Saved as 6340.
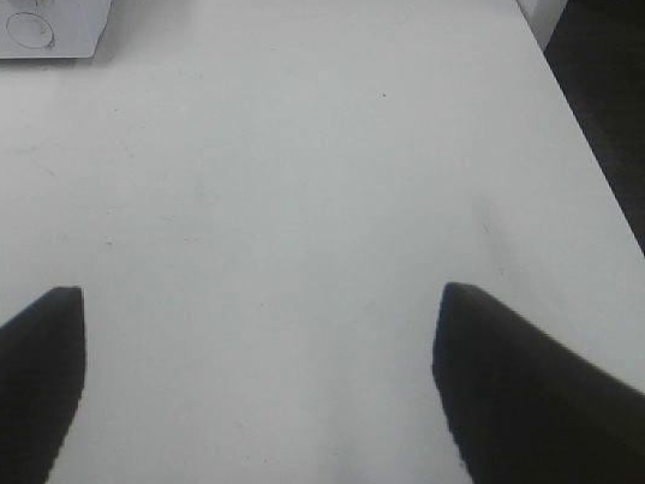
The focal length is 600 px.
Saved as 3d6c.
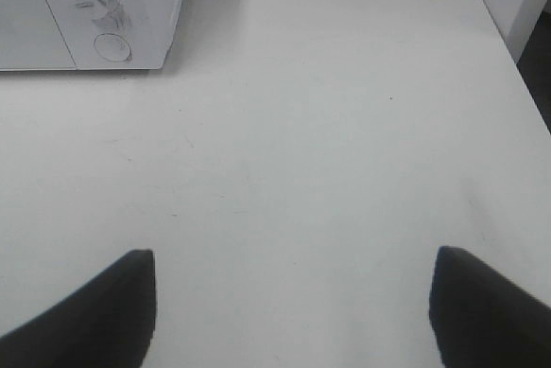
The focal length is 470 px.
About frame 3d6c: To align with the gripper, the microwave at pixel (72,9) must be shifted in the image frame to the right.
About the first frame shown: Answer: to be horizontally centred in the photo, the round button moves right.
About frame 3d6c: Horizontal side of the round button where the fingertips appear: right
